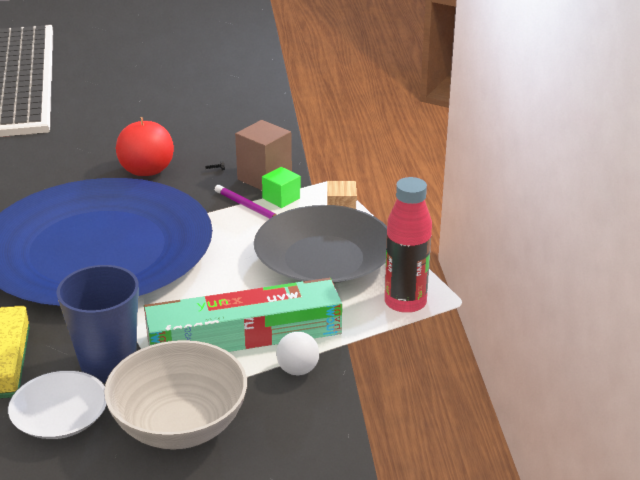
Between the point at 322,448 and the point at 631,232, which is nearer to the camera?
the point at 322,448

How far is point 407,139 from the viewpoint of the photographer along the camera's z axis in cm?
277.5

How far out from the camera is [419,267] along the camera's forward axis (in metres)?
1.108

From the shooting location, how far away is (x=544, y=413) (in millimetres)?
1628

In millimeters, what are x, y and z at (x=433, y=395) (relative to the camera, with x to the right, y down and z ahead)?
(205, 281, 1959)

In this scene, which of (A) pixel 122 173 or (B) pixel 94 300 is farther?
(A) pixel 122 173

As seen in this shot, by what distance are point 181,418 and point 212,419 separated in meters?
0.029

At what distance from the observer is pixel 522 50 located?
1616 mm

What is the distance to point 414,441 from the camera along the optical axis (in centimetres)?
186.1

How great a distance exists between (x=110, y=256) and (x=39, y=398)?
24.1 cm

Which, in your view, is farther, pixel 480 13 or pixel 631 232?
pixel 480 13

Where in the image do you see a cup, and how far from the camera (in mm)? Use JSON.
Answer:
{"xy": [104, 327], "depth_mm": 999}

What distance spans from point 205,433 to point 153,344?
6.02 inches

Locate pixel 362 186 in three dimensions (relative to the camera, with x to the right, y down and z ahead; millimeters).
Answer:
(101, -127, 2578)

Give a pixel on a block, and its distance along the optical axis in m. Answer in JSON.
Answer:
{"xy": [262, 152], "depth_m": 1.316}

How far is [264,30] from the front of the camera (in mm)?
1776

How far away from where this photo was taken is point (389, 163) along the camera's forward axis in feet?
8.762

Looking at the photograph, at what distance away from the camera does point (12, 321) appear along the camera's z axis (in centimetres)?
108.1

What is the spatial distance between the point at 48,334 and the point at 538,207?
0.781 m
